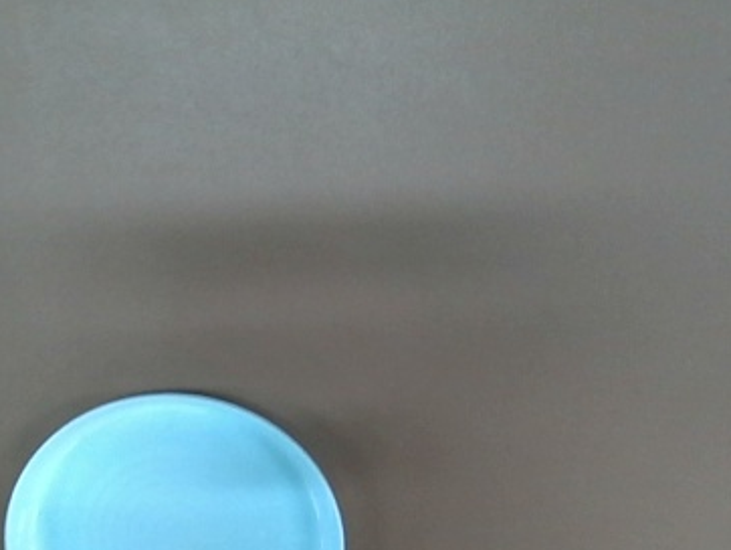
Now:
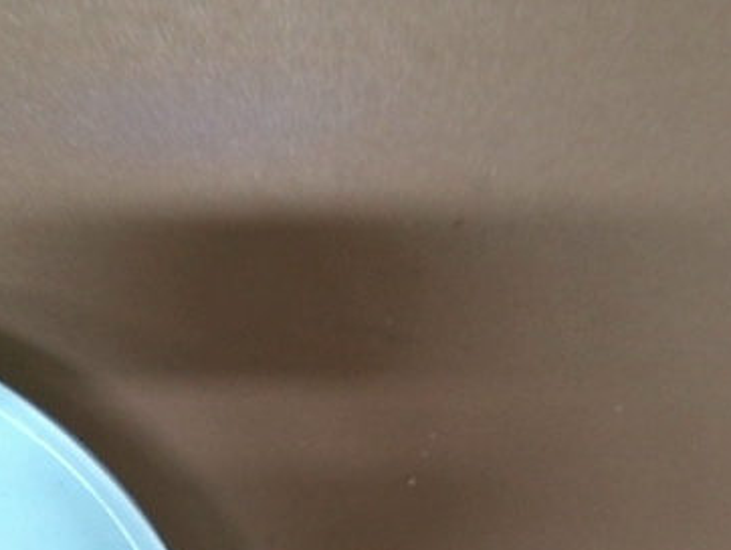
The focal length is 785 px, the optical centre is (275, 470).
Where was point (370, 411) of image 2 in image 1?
[386, 415]
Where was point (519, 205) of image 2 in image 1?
[438, 341]
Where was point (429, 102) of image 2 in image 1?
[405, 309]
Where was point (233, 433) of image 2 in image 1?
[334, 425]
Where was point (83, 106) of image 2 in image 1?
[284, 313]
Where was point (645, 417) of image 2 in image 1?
[490, 414]
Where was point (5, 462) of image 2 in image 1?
[249, 438]
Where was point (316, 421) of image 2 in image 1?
[366, 420]
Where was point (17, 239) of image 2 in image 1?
[258, 358]
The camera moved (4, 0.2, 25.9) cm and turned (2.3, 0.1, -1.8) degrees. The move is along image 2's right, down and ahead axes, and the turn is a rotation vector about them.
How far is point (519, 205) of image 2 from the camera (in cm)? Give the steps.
In image 1: (438, 341)
Lens distortion: small
Corrected for the turn = (438, 341) rotated by (-2.3, -0.1, 1.8) degrees = (439, 378)
Shift in y = 378 - 205 = 173 px
Pixels from centre = 378 - 470 = -92 px
Depth = (focal length * move down - pixels from centre * move ahead) / shift = (785 * 0.2 - (-92) * 25.9) / 173 = (157 - (-2382.8)) / 173 = 2539.8 / 173 = 14.7 cm
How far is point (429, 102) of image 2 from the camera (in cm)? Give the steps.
In image 1: (405, 309)
Lens distortion: small
Corrected for the turn = (405, 309) rotated by (-2.3, -0.1, 1.8) degrees = (407, 346)
Shift in y = 346 - 102 = 244 px
Pixels from centre = 346 - 470 = -124 px
Depth = (focal length * move down - pixels from centre * move ahead) / shift = (785 * 0.2 - (-124) * 25.9) / 244 = (157 - (-3211.6)) / 244 = 3368.6 / 244 = 13.8 cm
